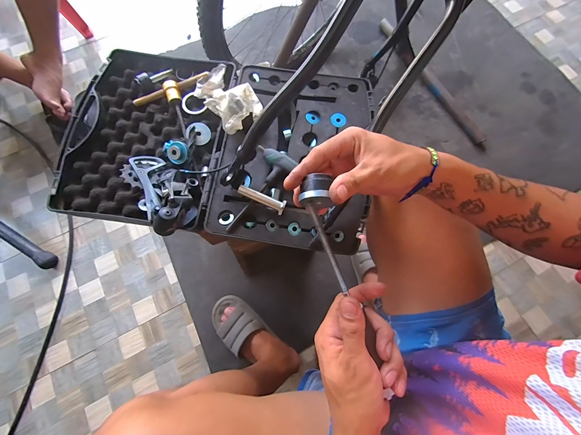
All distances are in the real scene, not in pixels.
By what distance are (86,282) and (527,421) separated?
1.059m

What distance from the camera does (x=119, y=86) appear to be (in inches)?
19.03

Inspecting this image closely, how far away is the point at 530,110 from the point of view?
993 millimetres

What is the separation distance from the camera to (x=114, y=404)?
2.344 feet

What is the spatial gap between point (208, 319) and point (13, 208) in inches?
32.12

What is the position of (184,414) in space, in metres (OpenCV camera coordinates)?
(-0.127, 0.237, 0.296)

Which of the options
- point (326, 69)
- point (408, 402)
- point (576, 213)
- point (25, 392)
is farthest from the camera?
point (326, 69)

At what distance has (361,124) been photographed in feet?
1.445

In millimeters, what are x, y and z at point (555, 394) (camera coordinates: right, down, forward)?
(223, 150, 209)

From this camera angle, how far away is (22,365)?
746 mm

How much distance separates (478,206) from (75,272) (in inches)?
43.00

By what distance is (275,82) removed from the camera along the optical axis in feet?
1.536

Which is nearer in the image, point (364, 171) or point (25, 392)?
point (364, 171)

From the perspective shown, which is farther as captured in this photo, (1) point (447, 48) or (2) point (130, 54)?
(1) point (447, 48)

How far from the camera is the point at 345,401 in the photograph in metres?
0.232

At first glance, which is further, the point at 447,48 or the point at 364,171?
the point at 447,48

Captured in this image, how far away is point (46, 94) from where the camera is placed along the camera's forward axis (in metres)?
0.809

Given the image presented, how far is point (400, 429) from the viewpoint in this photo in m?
0.313

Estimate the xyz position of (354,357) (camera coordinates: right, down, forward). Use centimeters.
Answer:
(6.0, 13.1, 23.2)

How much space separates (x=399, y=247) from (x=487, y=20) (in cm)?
139.6

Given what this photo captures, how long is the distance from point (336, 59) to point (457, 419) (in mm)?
1208

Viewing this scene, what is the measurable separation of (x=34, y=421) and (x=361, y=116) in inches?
46.19

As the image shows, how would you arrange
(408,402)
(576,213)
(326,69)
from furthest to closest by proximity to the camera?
(326,69)
(408,402)
(576,213)
